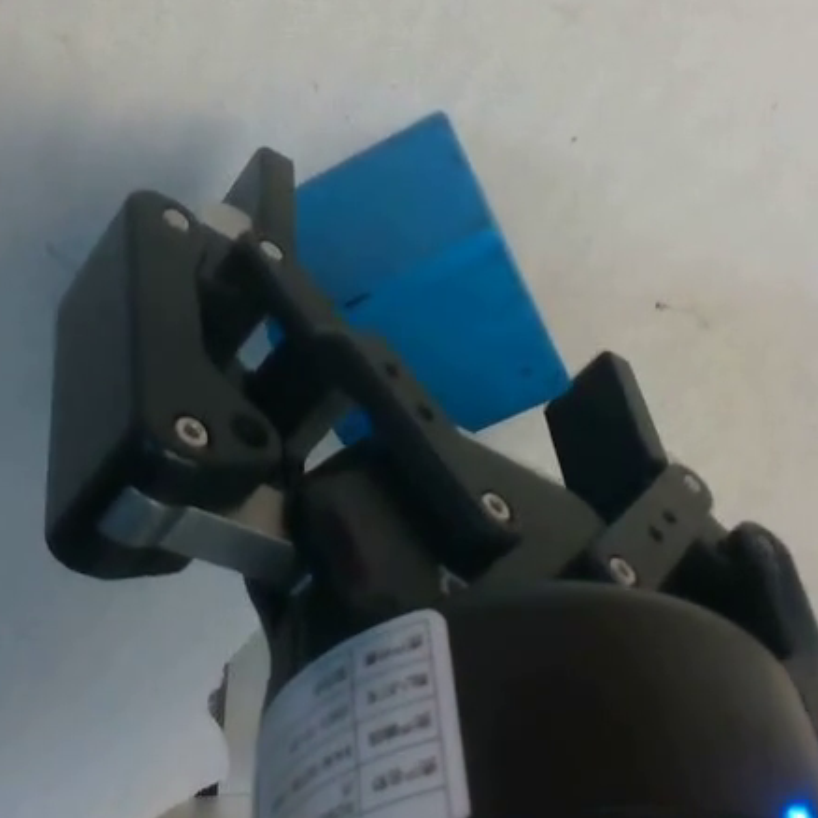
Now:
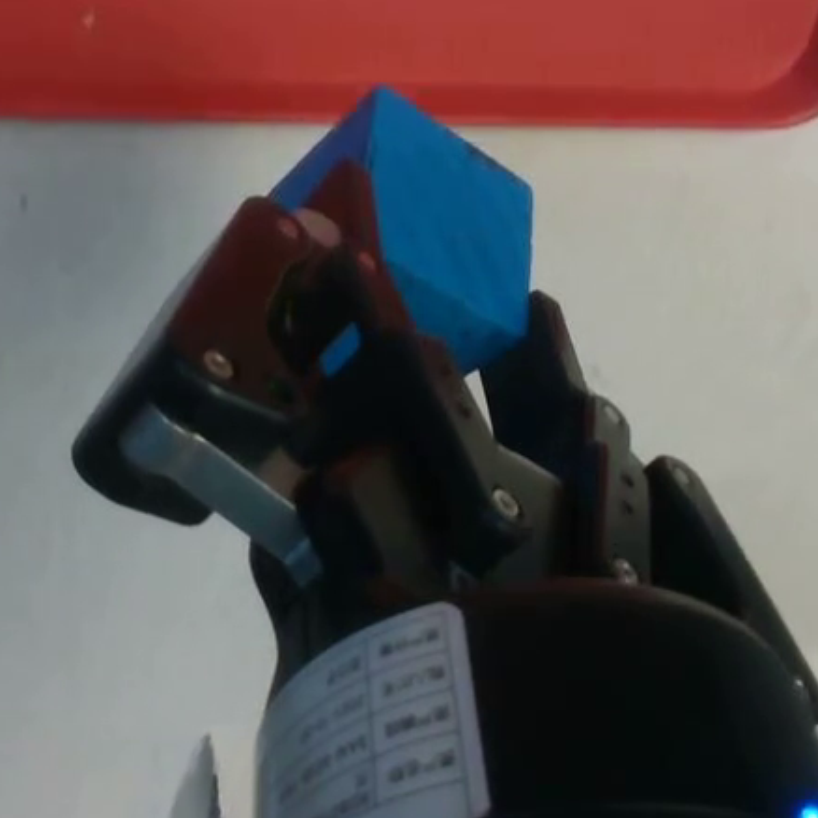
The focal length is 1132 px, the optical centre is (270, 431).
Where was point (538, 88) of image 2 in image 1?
out of view
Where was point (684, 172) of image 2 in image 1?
out of view
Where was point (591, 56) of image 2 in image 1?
out of view
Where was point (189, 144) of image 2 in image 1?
out of view
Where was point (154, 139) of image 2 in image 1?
out of view
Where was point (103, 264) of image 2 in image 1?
out of view
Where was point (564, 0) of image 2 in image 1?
out of view
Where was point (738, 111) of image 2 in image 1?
out of view
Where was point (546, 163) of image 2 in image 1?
out of view
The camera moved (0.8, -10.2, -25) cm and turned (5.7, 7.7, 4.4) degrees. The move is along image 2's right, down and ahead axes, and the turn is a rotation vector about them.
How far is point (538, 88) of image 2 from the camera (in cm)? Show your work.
Match in image 1: out of view, so can't triangulate
Estimated depth ≈ 40.5 cm
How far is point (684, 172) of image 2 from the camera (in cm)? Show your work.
Match in image 1: out of view, so can't triangulate
Estimated depth ≈ 44.2 cm
